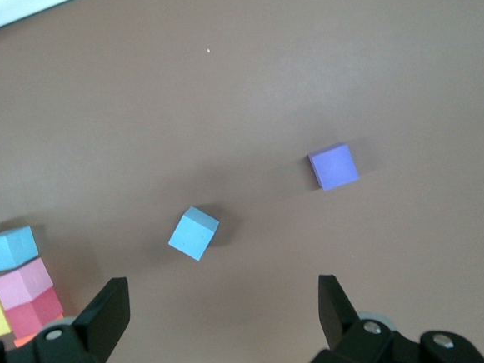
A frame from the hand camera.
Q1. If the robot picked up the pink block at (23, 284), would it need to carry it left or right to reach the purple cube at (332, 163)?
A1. right

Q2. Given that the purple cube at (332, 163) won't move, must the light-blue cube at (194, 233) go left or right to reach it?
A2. right

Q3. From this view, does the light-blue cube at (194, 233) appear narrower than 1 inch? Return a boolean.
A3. false

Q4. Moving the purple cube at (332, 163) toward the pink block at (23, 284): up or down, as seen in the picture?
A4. down

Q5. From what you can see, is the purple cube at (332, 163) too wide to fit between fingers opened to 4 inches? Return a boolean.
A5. false

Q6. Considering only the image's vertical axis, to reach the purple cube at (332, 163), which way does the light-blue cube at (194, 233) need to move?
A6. up

